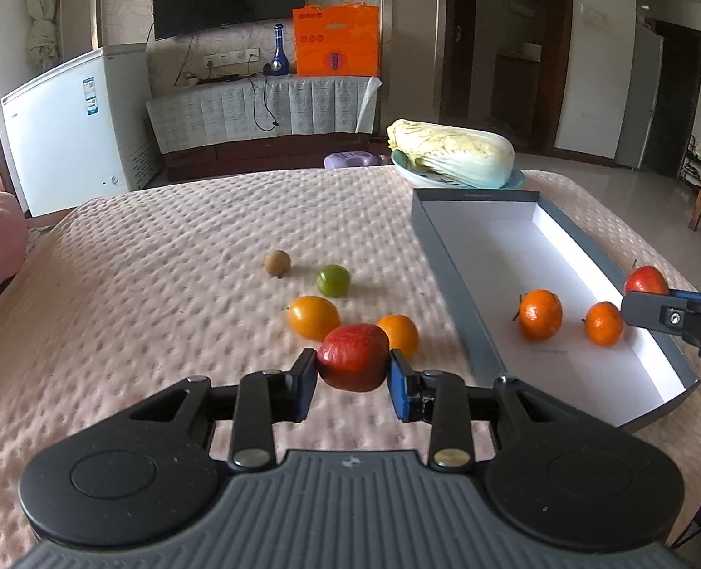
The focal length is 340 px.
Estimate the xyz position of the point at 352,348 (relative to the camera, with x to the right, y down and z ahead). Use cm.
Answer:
(0.1, 2.7, 14.2)

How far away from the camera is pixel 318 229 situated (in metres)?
0.38

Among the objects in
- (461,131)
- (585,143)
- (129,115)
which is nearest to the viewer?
(461,131)

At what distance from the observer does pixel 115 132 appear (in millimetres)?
1242

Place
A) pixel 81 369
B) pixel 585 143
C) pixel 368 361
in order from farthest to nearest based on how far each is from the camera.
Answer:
pixel 585 143 → pixel 81 369 → pixel 368 361

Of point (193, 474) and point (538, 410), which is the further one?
point (538, 410)

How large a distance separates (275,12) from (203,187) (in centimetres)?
169.2

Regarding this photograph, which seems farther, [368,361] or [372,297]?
[372,297]

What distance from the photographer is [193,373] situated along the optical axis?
8.78 inches

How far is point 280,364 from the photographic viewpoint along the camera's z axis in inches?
9.20

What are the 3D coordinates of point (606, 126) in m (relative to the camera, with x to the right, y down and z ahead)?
(2.187, -1.339, 2.032)

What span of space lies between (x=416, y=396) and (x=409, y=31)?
2.18 metres

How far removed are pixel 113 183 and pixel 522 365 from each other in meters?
1.89

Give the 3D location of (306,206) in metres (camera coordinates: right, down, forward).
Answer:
(-0.056, -0.099, 0.420)

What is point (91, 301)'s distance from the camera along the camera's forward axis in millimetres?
275

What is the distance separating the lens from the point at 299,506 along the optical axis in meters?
0.05

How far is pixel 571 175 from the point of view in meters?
2.00

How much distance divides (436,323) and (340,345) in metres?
0.14

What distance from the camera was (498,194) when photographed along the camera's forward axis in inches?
14.68

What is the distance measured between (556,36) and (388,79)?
4.667ft

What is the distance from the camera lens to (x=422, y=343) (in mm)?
248

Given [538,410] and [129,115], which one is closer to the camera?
[538,410]

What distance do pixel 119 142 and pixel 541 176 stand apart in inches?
69.18
